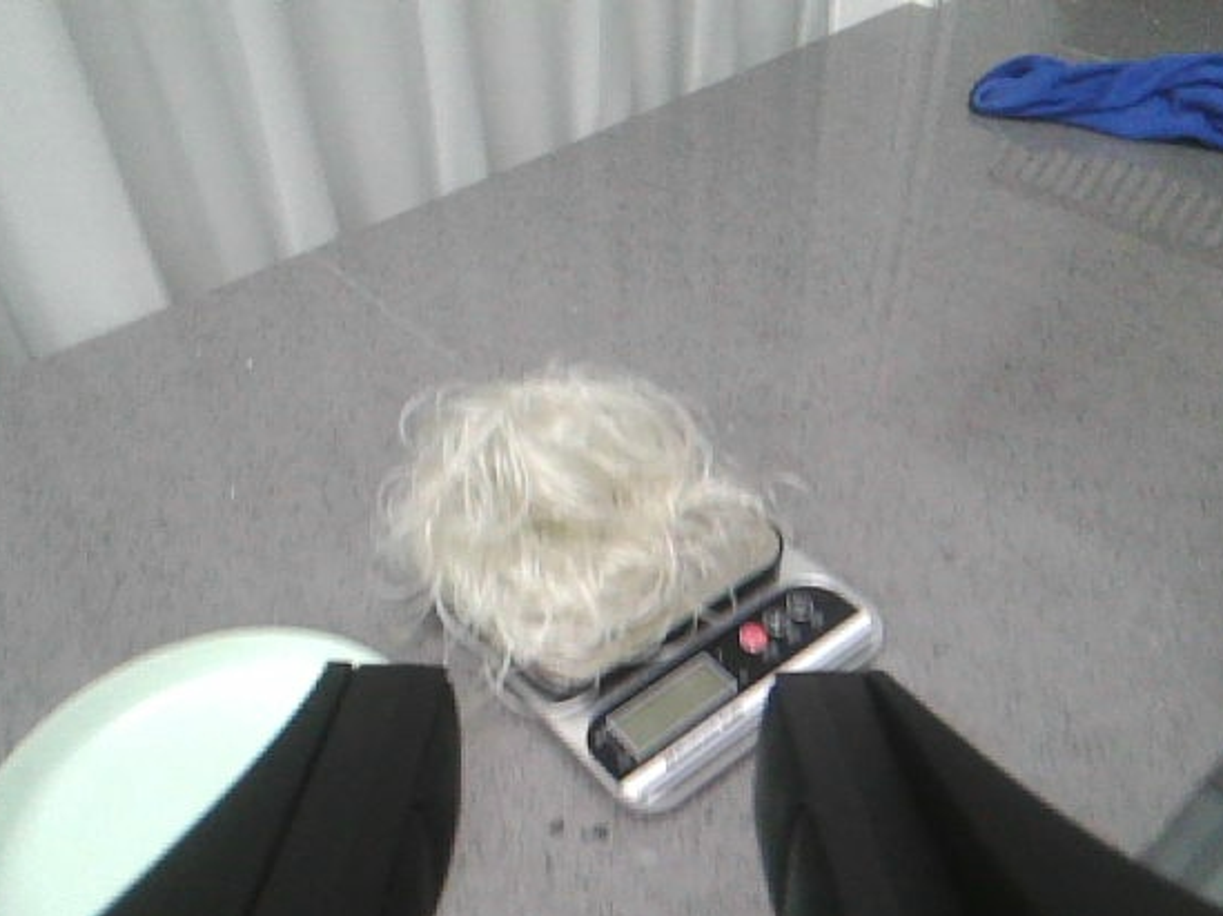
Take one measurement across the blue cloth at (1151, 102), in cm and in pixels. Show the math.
Real span: about 6.6 cm
Opposite edges: (1146, 138), (1157, 59)
Span in the image = sqrt((1157 - 1146)^2 + (138 - 59)^2) = 80 px
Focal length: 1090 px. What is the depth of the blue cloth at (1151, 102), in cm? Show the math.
Distance = focal length * real span / span in the image = 1090 * 6.6 / 80 = 89.9 cm
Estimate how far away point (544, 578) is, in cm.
44.2
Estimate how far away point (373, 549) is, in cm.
55.5
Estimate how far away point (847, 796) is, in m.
0.096
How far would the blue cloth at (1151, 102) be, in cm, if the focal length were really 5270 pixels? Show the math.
Distance = focal length * real span / span in the image = 5270 * 6.6 / 80 = 434.8 cm
